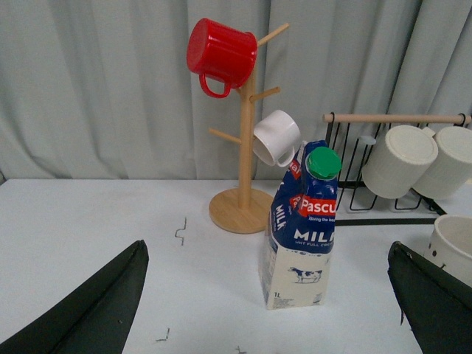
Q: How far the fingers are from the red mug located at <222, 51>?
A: 12.0 in.
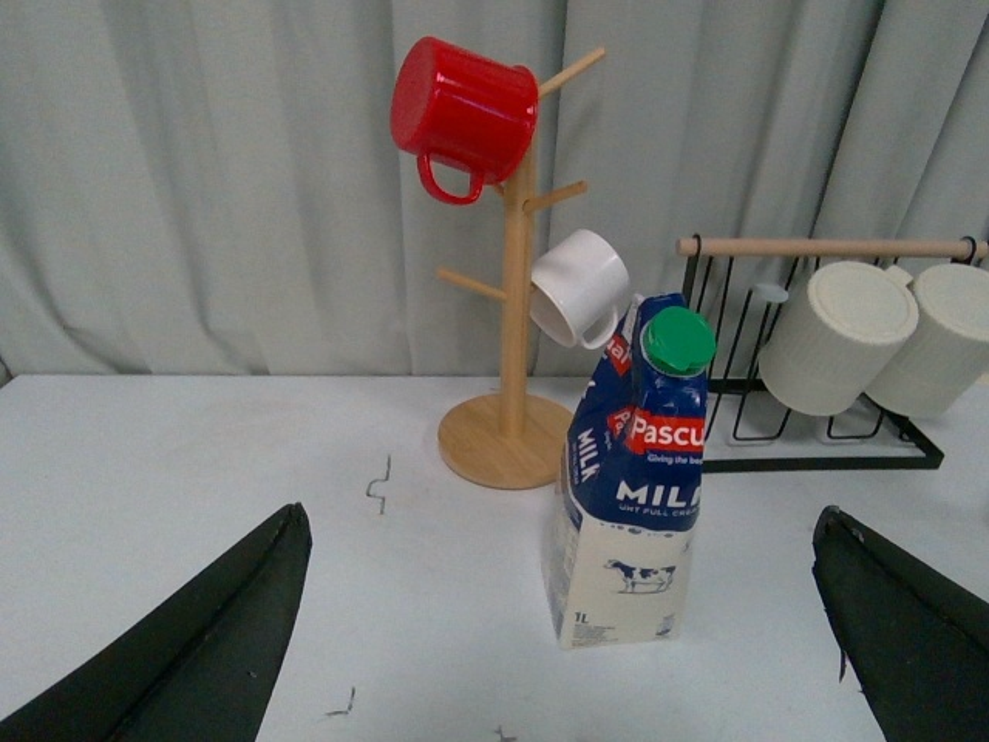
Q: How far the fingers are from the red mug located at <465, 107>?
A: 12.0 in.
